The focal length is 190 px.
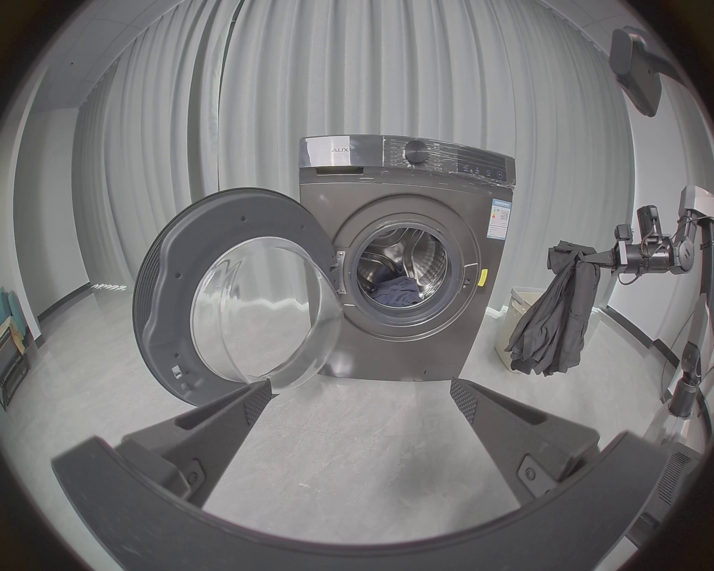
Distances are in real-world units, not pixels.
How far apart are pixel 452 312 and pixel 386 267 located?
0.36 metres

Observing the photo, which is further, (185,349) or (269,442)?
(269,442)

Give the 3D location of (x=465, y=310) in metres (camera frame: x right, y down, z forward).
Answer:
(0.351, 0.085, 0.570)

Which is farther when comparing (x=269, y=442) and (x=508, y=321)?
(x=508, y=321)

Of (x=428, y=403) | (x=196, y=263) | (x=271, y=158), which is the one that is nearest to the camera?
(x=196, y=263)

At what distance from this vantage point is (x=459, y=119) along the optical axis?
776mm

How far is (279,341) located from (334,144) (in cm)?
48.7

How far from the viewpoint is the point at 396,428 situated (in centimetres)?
55.1

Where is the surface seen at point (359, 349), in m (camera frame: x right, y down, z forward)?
(0.008, 0.231, 0.665)

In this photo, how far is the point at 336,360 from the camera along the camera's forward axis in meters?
0.70

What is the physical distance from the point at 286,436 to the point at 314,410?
13.6cm

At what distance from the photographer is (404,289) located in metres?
0.74

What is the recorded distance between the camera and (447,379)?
707 mm

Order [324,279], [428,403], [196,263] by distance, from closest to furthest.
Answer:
1. [196,263]
2. [324,279]
3. [428,403]

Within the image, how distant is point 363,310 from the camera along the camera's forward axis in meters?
0.60

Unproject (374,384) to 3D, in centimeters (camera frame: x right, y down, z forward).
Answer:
(7.1, 40.4, 73.1)

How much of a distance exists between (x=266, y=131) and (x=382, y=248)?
3.030ft

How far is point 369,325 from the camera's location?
62.2 centimetres

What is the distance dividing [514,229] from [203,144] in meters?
2.01

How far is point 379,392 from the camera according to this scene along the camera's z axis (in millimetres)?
694

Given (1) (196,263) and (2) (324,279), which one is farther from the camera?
(2) (324,279)

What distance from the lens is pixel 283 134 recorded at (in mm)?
830

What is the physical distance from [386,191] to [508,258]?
1102 millimetres
